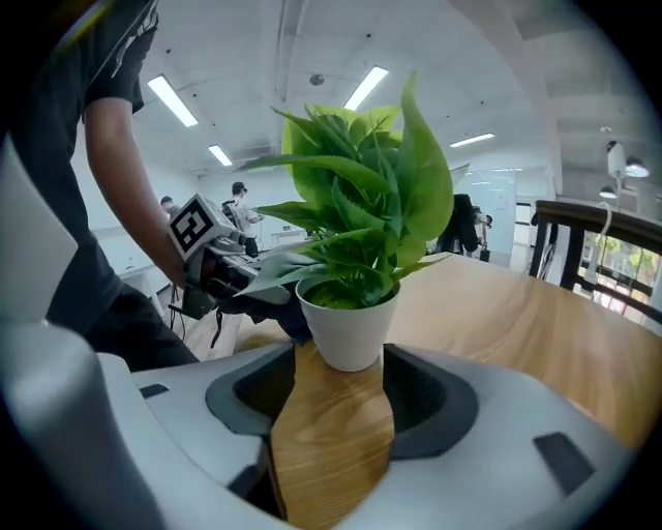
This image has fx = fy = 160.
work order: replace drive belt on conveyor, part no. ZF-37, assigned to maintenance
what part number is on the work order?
ZF-37

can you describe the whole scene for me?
a gripper's jaws are around a white pot with a leafy green plant on a wooden table. on the left, someone in a dark short-sleeved top holds a device with a black and white square marker on it. behind them is a bright white room with ceiling lights, a few other people and a dark chair on the right.

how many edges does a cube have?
12 edges

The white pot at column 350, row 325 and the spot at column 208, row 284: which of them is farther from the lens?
the spot at column 208, row 284

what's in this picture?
a leafy green plant in a white pot sits on a wooden table between the jaws of a gripper, with a person holding another device beside it.

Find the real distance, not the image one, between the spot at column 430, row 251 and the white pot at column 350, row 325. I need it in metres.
2.023 m

